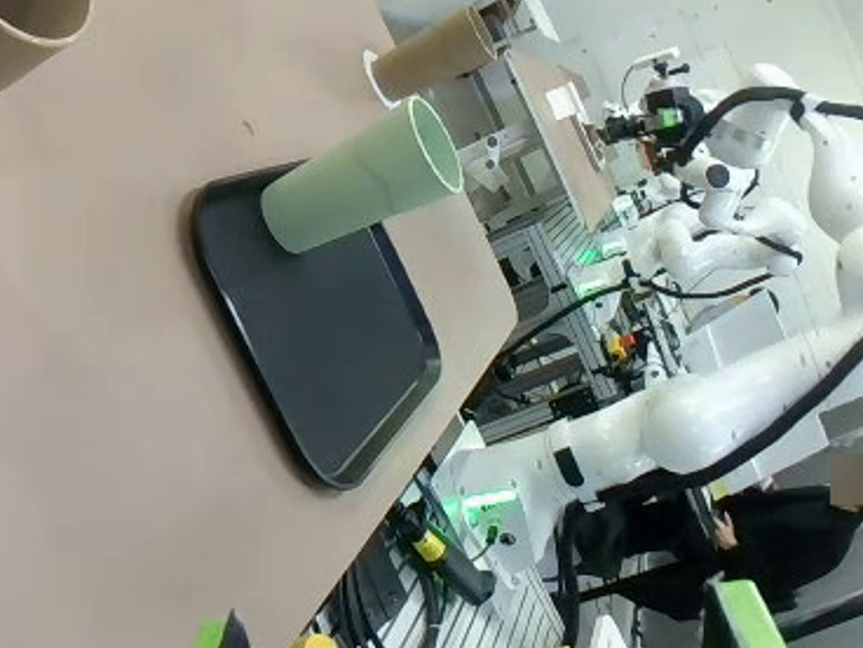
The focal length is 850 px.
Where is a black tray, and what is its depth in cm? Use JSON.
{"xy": [331, 329], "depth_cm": 74.2}
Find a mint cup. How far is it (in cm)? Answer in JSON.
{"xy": [399, 165], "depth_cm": 64.6}
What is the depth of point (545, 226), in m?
2.887
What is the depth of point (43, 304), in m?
0.444
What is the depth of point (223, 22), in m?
0.775
